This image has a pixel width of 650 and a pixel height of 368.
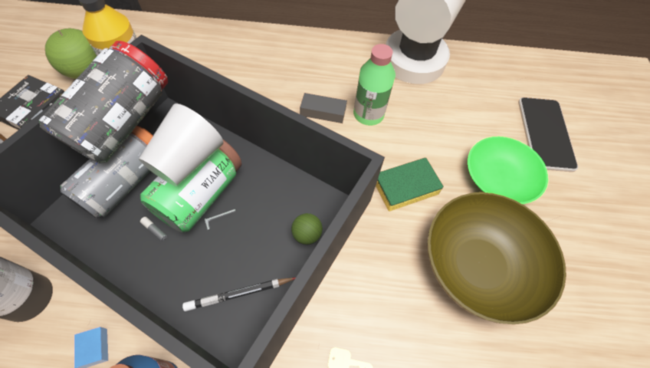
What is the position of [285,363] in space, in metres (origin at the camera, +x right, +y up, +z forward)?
(-0.048, -0.217, 0.451)

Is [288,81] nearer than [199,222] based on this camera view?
No

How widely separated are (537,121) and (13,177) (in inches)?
30.71

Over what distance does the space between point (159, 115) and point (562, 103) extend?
705 millimetres

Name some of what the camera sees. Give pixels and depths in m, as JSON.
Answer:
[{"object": "ball", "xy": [306, 228], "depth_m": 0.489}, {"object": "sponge", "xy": [408, 184], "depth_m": 0.550}, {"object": "block", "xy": [323, 107], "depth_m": 0.618}, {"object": "jar", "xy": [109, 176], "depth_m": 0.496}]

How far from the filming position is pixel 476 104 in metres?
0.66

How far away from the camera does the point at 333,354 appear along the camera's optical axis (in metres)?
0.46

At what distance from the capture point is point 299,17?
2064mm

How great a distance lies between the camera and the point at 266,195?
0.56 meters

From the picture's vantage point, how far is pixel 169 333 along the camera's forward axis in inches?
13.95

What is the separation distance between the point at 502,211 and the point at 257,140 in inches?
14.80

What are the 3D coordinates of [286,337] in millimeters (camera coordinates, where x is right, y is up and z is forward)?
(-47, -185, 450)

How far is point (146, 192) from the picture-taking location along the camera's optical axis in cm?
47.3

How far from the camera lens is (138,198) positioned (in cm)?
54.6

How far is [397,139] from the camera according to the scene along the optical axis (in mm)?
619

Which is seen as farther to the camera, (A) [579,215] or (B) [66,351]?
(A) [579,215]

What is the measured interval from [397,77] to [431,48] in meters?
0.07
